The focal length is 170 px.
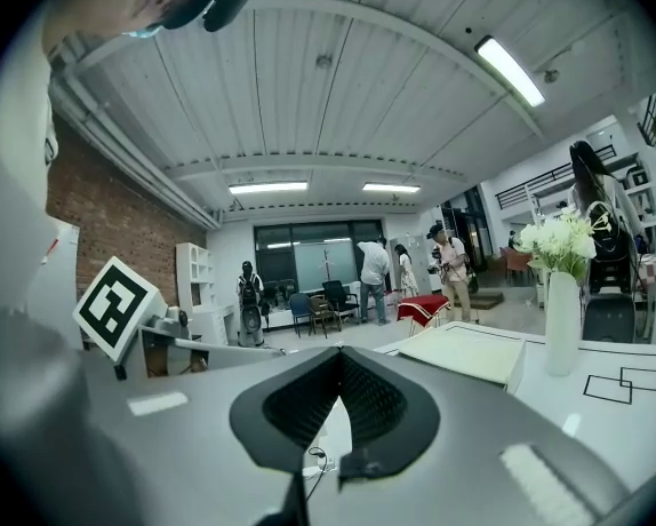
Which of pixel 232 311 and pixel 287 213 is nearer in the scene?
pixel 232 311

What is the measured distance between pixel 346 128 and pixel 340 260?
3.017 m

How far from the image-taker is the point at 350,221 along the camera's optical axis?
458.7 centimetres

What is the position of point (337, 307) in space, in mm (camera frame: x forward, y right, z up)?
(3188, 179, -834)

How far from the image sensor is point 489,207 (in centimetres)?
361.2

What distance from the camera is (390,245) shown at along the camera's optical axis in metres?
4.290

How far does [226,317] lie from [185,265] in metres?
1.406

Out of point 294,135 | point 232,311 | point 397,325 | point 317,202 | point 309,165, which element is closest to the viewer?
point 294,135

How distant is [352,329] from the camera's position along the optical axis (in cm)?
296.8

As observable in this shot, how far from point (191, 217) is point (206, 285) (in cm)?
136.4

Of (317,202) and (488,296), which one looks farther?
(317,202)

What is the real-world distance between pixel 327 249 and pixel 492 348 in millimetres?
4182

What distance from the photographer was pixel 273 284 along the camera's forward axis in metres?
3.977

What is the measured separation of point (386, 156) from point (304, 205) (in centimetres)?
222.0

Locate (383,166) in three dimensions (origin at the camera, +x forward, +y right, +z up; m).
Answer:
(2.458, 0.869, 1.554)

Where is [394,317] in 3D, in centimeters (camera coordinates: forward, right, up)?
(318.5, 132.2, -108.8)

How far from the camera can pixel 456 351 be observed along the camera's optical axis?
262mm

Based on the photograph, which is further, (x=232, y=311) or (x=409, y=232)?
(x=409, y=232)

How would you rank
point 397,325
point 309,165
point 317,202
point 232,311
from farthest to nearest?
point 317,202 > point 232,311 > point 397,325 > point 309,165

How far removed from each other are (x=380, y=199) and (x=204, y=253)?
13.549 feet

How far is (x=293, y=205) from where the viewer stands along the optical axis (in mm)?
3965

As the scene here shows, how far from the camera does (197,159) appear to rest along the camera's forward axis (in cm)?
189.6

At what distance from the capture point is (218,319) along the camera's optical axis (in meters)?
2.614
